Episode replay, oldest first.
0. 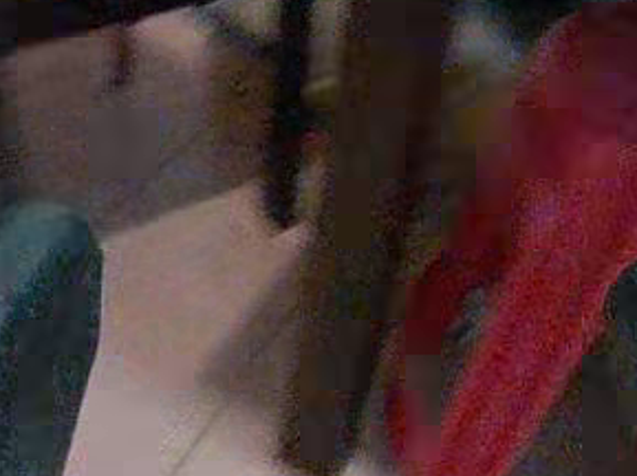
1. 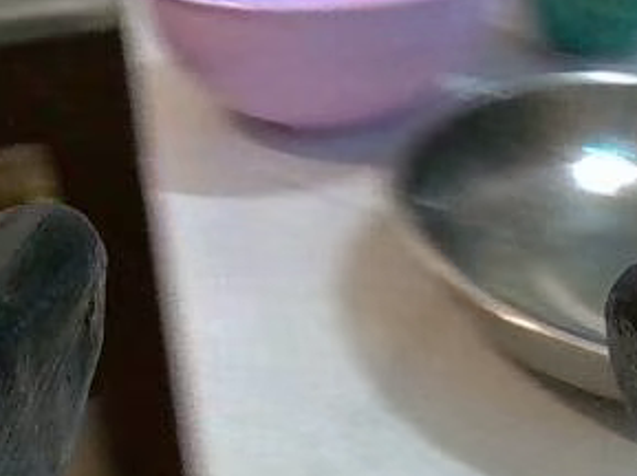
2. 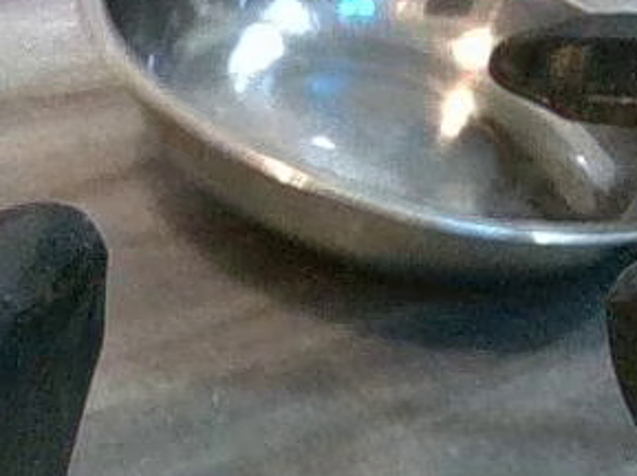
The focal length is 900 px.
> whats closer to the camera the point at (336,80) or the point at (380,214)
The point at (380,214).
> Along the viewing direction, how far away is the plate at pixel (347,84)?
Roughly 10.1 inches.
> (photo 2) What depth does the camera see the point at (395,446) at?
Roughly 5.9 inches.
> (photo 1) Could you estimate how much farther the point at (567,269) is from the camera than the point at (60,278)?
7.1 inches behind.
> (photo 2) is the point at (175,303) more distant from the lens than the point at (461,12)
No
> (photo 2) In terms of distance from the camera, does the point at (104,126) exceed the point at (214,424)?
Yes
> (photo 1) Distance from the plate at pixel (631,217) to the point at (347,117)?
Estimated: 4.1 inches.
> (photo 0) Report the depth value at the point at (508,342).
Approximately 24.9 inches.
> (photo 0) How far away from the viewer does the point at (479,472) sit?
Depth: 27.5 inches.
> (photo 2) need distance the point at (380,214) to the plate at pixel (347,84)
My estimate is 4.3 inches.
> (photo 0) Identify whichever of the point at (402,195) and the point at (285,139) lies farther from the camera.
The point at (285,139) is the farther one.
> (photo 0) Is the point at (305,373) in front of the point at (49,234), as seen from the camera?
No
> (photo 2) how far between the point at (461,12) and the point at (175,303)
I get 5.5 inches.
